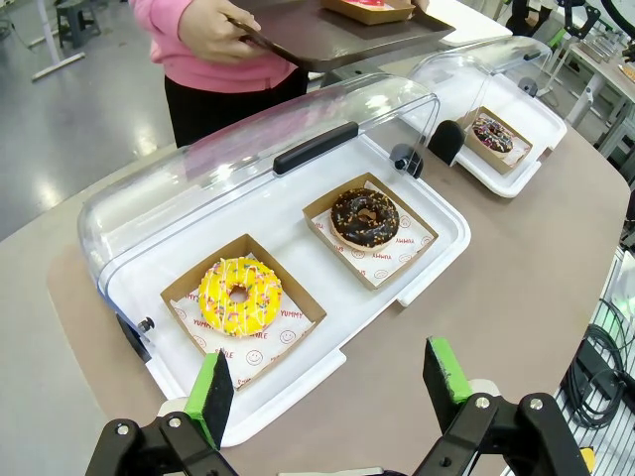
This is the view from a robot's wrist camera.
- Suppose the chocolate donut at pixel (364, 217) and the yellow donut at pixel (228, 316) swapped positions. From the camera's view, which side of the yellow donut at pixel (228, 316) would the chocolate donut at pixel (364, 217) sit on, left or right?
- Left
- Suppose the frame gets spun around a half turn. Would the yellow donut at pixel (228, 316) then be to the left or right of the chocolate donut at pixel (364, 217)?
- Right
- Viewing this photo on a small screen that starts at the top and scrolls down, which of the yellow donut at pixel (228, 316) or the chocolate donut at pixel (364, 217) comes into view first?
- The chocolate donut
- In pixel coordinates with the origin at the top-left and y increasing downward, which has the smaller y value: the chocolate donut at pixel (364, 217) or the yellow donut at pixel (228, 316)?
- The chocolate donut
